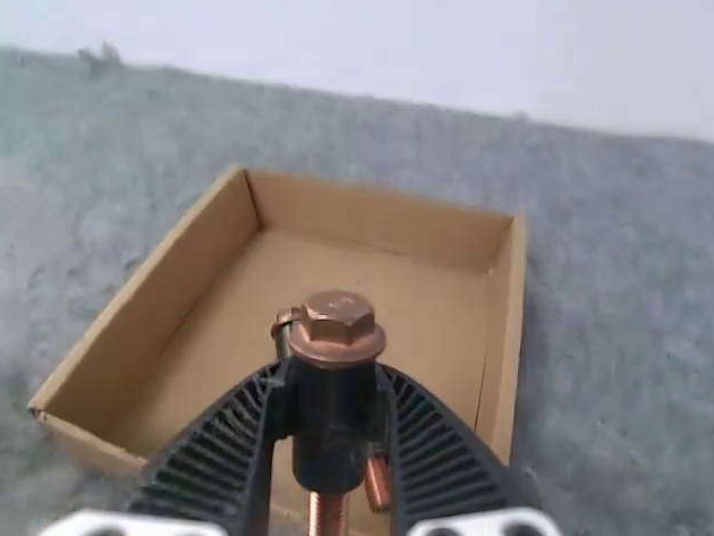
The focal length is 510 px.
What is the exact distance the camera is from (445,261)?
28.3 centimetres

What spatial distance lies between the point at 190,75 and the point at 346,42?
0.151 meters

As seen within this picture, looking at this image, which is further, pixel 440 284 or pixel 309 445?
pixel 440 284

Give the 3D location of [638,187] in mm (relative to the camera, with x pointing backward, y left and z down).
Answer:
(-335, -186, -53)

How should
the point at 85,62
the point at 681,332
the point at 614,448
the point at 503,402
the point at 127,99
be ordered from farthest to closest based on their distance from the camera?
1. the point at 85,62
2. the point at 127,99
3. the point at 681,332
4. the point at 614,448
5. the point at 503,402

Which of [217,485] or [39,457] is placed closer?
[217,485]

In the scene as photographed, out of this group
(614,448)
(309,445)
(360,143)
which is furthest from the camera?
(360,143)

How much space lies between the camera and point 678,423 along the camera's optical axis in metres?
0.209

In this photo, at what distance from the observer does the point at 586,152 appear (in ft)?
1.208

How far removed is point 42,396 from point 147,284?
2.34 inches

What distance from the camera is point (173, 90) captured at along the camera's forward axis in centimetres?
44.4

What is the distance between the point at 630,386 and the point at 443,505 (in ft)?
0.587

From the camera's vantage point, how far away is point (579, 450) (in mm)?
202

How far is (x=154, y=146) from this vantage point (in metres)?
0.376

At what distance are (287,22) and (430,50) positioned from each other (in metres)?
0.118

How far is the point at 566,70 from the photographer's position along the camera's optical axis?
382 millimetres

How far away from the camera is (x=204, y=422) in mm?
96

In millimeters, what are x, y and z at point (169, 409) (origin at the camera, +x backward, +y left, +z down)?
(-218, 79, 60)

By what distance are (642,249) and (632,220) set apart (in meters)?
0.028

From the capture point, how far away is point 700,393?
0.219m

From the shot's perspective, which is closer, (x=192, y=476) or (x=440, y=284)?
(x=192, y=476)

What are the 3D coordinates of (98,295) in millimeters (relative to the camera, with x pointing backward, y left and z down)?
(-267, 133, 14)
